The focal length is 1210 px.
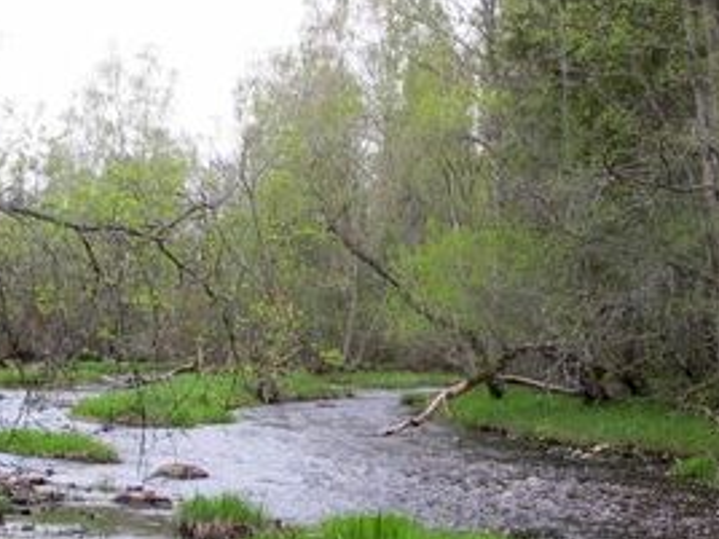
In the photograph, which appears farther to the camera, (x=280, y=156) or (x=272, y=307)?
(x=280, y=156)

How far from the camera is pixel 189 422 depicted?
27.1 meters

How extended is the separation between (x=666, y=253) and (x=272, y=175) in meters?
12.8

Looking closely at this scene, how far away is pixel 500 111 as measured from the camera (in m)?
34.5

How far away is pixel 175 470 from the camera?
2095 cm

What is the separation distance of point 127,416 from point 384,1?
20.6 metres

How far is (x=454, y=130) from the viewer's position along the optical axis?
37.0 m

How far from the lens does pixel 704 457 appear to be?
2139cm

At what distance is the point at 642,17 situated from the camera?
26956mm

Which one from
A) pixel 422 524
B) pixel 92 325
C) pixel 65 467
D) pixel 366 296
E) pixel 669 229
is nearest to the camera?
pixel 92 325

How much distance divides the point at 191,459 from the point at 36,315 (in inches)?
520

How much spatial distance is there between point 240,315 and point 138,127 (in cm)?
6661

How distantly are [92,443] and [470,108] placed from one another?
18148 mm

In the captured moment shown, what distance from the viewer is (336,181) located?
4256 centimetres

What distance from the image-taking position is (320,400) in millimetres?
39949

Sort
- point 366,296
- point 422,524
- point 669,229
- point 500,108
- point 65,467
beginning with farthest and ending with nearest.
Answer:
point 366,296 > point 500,108 > point 669,229 > point 65,467 > point 422,524

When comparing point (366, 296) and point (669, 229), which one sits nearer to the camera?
point (669, 229)

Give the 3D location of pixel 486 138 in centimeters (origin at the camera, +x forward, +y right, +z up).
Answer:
(3583, 380, 393)

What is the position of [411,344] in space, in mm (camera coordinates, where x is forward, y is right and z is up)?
(49327, 2137, -3033)

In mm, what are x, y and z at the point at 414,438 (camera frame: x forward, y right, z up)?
(28262, 1284, -3916)

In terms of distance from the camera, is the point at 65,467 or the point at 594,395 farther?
the point at 594,395

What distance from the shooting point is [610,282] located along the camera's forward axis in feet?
94.9

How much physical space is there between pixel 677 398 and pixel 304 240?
20.1 meters
